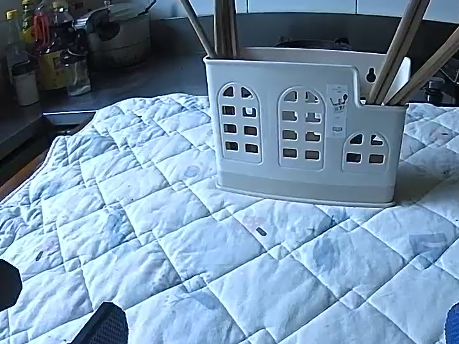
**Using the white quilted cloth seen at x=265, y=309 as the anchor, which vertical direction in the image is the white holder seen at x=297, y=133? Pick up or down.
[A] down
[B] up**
[B] up

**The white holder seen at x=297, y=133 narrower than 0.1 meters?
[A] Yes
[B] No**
[B] No

